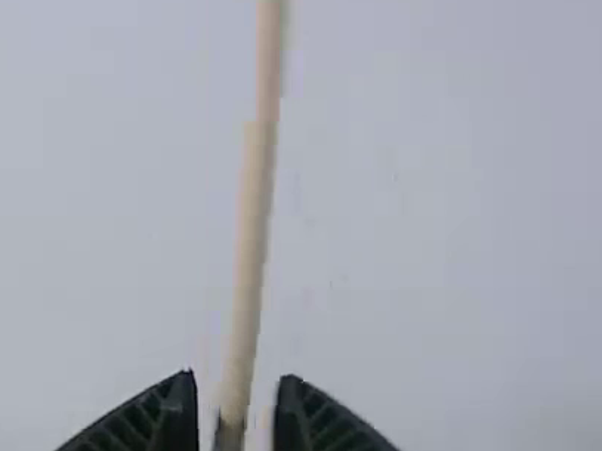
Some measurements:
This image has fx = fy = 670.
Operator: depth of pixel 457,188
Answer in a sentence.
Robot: The distance between the lens and pixel 457,188 is 28.7cm.
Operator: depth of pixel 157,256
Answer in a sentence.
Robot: The distance between the lens and pixel 157,256 is 35.1cm.
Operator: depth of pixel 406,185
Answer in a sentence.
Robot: The distance between the lens and pixel 406,185 is 29.4cm.
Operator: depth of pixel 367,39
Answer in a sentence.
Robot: The distance between the lens and pixel 367,39 is 27.8cm.
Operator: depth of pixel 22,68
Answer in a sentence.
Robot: The distance between the lens and pixel 22,68 is 33.7cm.
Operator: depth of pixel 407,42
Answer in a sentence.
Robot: The distance between the lens and pixel 407,42 is 27.3cm.
